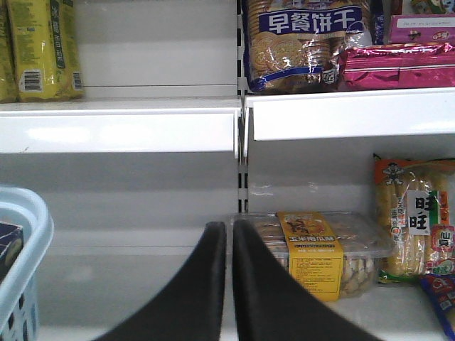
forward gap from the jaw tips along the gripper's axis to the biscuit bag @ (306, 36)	39.9 centimetres
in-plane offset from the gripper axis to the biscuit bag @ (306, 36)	11.1 centimetres to the right, 5.3 centimetres up
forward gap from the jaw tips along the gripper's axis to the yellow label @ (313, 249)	29.4 centimetres
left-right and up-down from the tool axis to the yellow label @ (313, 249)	11.9 centimetres to the right, 21.2 centimetres down
